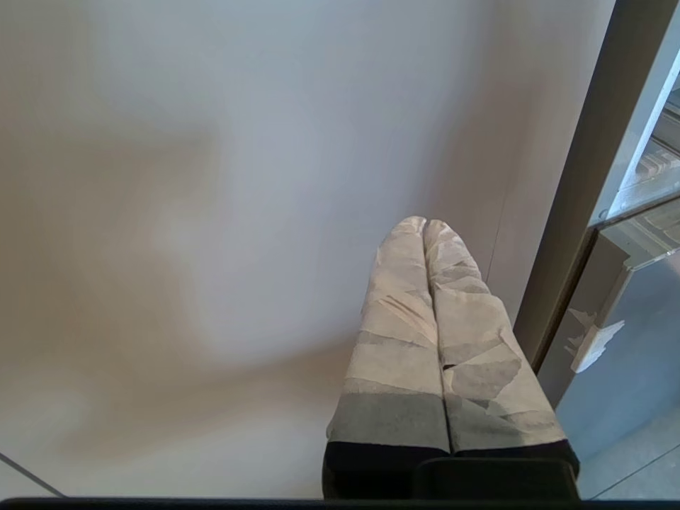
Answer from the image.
Q: How far away does the spot at <644, 67> sit from the point where this was shot? I need it in meters.
A: 0.36
Q: how far away is the spot at <531, 134> from the camera in this shot
I need it in meters.
A: 0.38
Q: Please tell me the depth of the spot at <341, 219> as seen from the camera. I need it in meters.
A: 0.35
Q: Could you work out the distance between the spot at <341, 219> and the spot at <644, 67>? I need it in meters.
A: 0.28
